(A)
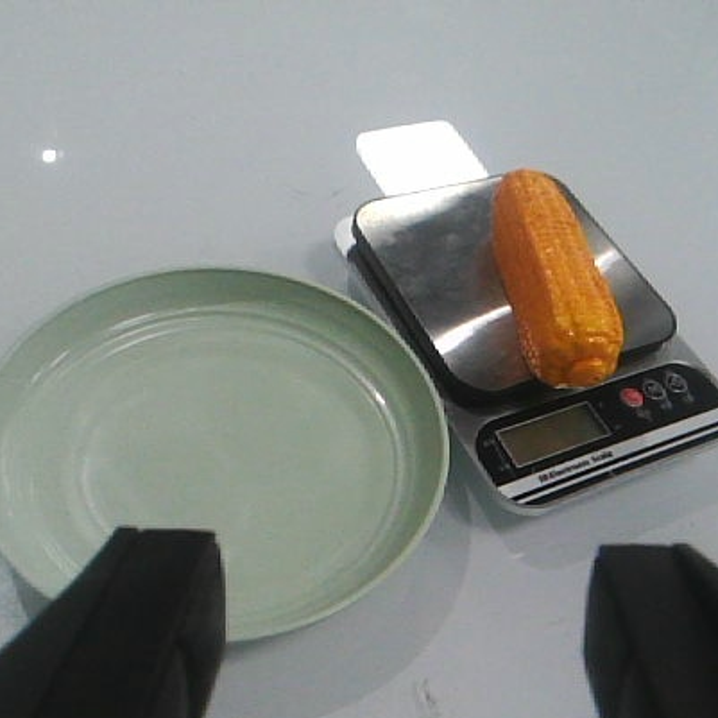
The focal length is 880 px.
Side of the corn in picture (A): right.
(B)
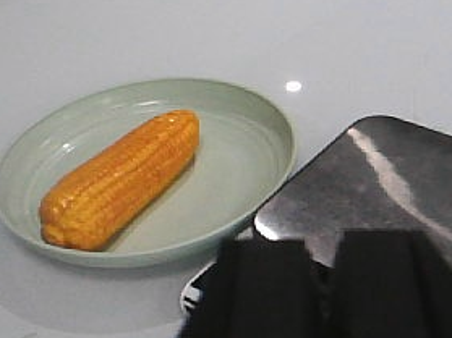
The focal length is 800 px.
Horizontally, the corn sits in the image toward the left.
